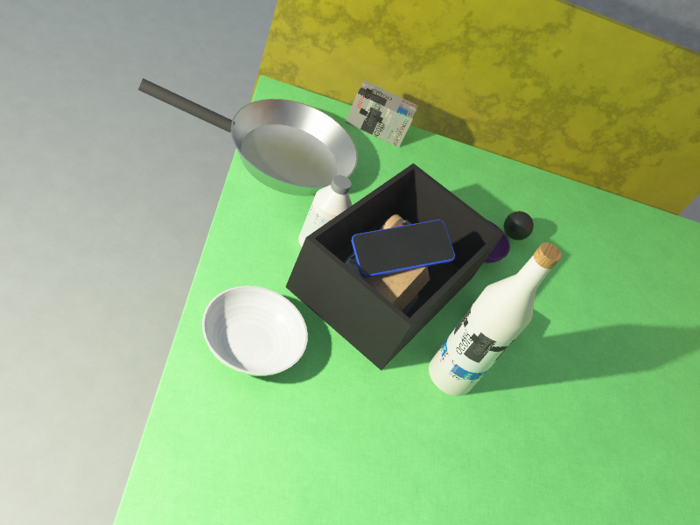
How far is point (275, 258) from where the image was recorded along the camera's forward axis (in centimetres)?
112.6

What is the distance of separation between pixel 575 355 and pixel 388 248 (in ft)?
1.333

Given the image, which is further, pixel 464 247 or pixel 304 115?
pixel 304 115

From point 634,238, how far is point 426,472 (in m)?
0.816

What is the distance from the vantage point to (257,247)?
3.707ft

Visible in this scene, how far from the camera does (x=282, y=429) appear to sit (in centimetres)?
93.3

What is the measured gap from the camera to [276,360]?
3.250 feet

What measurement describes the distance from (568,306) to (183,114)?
182.5 cm

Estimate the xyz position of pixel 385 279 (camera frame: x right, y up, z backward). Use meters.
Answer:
(0.054, -0.026, -1.064)

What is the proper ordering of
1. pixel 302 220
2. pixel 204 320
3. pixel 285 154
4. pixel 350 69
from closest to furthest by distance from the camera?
1. pixel 204 320
2. pixel 302 220
3. pixel 285 154
4. pixel 350 69

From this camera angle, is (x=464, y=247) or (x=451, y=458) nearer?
(x=451, y=458)

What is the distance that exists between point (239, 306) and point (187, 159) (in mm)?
1582

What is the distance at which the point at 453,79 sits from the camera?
62.02 inches

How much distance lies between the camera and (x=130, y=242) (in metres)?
2.164

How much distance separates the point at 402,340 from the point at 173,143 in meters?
1.755

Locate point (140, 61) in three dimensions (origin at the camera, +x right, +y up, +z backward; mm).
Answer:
(-835, 800, -2757)

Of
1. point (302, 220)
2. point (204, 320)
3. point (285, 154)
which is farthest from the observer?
point (285, 154)

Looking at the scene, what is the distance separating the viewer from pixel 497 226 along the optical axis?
4.302 feet

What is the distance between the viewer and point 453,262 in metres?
1.250

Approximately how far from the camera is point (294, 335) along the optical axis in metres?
1.014

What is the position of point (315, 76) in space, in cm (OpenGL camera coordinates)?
(-8.0, 43.1, -160.2)

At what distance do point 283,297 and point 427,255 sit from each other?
231 millimetres
